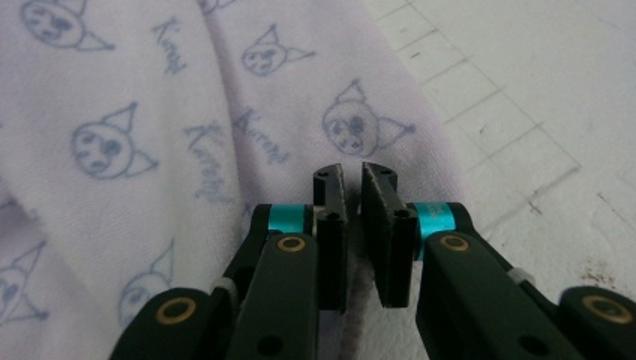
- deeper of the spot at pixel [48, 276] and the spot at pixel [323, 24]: the spot at pixel [323, 24]
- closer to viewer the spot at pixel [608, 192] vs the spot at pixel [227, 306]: the spot at pixel [227, 306]
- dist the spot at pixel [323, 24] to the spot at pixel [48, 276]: 4.8 in
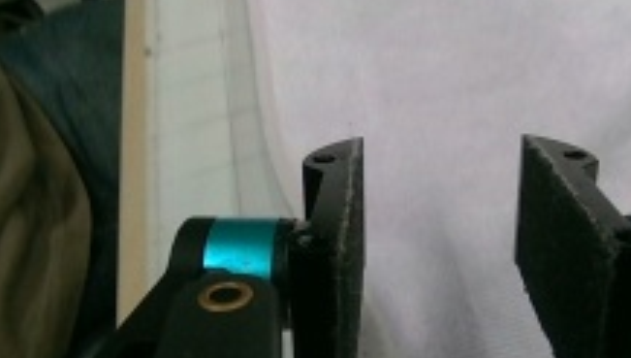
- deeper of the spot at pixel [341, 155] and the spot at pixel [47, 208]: the spot at pixel [47, 208]
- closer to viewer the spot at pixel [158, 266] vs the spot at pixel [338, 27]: the spot at pixel [158, 266]
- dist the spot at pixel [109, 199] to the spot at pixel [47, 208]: 1.3 in
